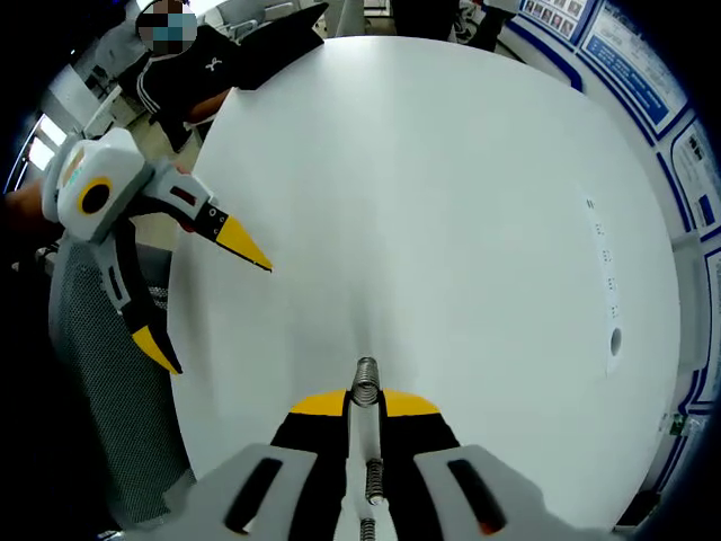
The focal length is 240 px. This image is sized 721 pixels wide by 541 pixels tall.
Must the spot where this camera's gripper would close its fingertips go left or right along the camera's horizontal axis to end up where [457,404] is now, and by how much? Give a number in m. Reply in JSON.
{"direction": "right", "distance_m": 0.083}

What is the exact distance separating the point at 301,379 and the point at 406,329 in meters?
0.106

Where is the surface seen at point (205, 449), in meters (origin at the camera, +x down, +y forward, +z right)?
(0.200, 0.179, -0.188)

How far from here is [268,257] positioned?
222 mm

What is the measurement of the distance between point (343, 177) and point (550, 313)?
27.5 cm

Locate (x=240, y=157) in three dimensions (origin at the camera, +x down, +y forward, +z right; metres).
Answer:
(-0.160, 0.252, -0.163)

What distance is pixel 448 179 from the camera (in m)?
0.237

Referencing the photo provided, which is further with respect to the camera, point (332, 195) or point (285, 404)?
point (332, 195)

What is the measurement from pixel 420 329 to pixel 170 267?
0.299 meters

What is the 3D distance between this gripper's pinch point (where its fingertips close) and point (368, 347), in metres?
0.078

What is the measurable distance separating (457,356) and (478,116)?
1.075 feet

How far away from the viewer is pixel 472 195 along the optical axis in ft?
0.765

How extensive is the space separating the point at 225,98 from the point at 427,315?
49.3cm

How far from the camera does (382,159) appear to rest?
0.799ft

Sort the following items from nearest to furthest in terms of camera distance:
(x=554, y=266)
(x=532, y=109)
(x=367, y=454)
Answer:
(x=367, y=454)
(x=554, y=266)
(x=532, y=109)

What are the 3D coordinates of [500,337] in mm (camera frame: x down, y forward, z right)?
(57, 202, 133)

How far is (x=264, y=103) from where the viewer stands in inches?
10.91

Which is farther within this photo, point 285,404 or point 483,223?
point 483,223

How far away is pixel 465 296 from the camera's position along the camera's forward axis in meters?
0.211

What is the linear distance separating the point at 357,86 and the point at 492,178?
0.798 ft

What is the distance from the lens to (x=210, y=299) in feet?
0.705

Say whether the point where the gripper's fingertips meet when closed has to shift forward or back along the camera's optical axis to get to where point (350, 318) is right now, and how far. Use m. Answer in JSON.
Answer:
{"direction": "forward", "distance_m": 0.084}

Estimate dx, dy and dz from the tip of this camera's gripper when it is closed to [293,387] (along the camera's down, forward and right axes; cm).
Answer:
(3.8, 7.2, -7.0)

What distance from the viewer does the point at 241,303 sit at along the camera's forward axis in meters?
0.214

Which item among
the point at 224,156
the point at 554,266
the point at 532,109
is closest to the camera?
the point at 554,266

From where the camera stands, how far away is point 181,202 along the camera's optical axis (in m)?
0.124

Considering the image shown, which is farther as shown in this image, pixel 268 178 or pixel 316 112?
pixel 316 112
